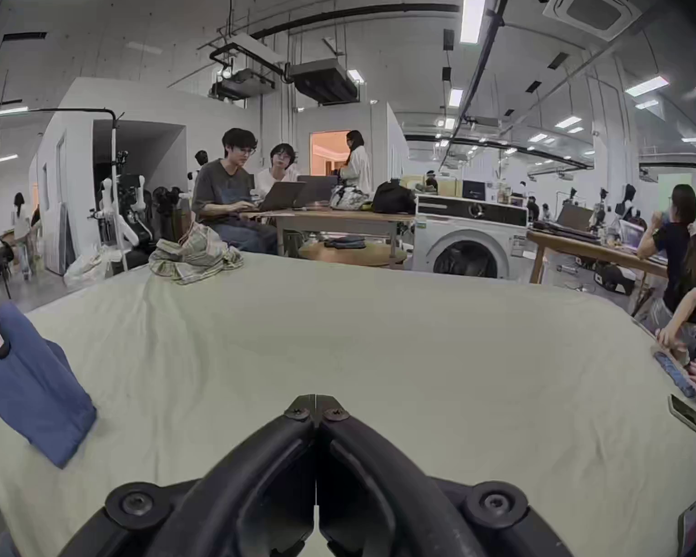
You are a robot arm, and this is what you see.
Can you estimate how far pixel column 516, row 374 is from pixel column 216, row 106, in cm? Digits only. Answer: 617
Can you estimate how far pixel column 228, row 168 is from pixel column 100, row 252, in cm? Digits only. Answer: 241
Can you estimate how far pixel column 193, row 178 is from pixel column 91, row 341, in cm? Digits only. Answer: 352
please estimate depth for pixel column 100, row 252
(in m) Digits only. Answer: 2.24
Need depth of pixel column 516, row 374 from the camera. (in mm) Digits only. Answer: 373
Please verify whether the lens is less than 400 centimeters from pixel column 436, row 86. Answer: no
